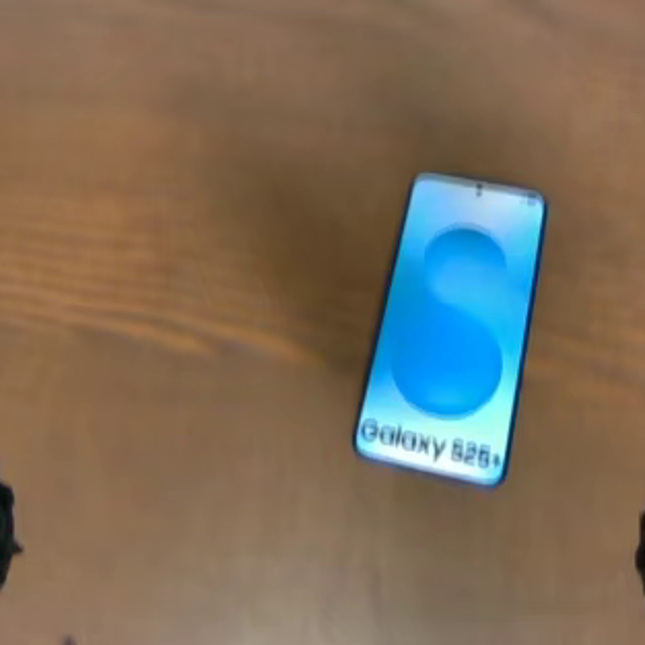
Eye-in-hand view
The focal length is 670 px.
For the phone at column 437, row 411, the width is 2.9 inches.
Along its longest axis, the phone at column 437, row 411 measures 6.1 inches.
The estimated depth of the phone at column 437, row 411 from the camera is 12.9 inches.
